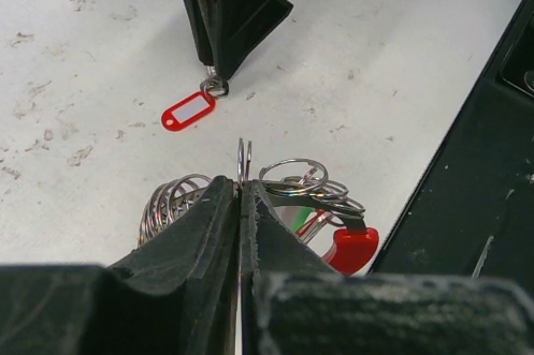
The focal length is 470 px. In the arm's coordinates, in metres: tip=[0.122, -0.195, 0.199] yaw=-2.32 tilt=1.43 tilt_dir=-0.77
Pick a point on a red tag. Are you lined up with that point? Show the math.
Red tag: pixel (199, 104)
Where the gripper would land, going straight down: (213, 305)
Offset right in the picture ~ -0.022 m
Offset up in the picture ~ 0.161 m
Picture right, in the arm's axes = (cos(yaw), sin(yaw)) = (cos(-2.32), sin(-2.32)) = (-0.681, -0.732)
Picture up, in the arm's axes = (-sin(yaw), cos(yaw)) = (0.732, -0.681)
Move = offset right * picture right + offset up * picture up = -0.022 * (-0.681, -0.732) + 0.161 * (0.732, -0.681) = (0.133, -0.094) m
Target = tip + move = (0.122, -0.195) + (0.133, -0.094) = (0.255, -0.289) m
Distance to move = sqrt(0.133**2 + (-0.094)**2) = 0.163 m
Lined up (within 0.02 m)? 0.163 >= 0.02, so no
